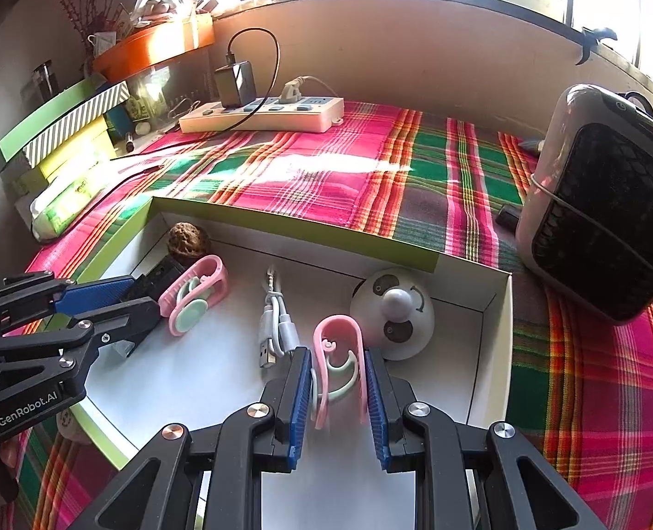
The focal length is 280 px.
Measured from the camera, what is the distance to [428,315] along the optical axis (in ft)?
0.398

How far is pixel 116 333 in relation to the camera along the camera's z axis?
0.363ft

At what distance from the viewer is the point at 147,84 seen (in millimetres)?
367

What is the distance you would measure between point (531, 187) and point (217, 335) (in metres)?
0.203

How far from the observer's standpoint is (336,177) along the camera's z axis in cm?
23.7

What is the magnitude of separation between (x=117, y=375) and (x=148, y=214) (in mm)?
119

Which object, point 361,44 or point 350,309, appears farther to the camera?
point 361,44

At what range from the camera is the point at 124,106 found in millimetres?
423

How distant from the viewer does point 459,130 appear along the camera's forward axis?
317 millimetres

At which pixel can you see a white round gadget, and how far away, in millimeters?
(396, 319), 119 millimeters

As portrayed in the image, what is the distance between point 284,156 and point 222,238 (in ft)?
0.414

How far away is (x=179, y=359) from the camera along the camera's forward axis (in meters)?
0.135

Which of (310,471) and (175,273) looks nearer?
(310,471)

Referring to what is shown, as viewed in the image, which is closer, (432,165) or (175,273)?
(175,273)

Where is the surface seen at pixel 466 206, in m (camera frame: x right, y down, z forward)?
(0.112, -0.049, 0.206)

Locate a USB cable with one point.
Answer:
[274, 326]

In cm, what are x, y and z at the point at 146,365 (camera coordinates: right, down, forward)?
(-10.4, 5.6, 13.2)

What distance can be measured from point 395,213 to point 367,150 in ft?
0.358

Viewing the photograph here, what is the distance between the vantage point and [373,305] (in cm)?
12.7

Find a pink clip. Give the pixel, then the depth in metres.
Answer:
[340, 358], 0.120 metres
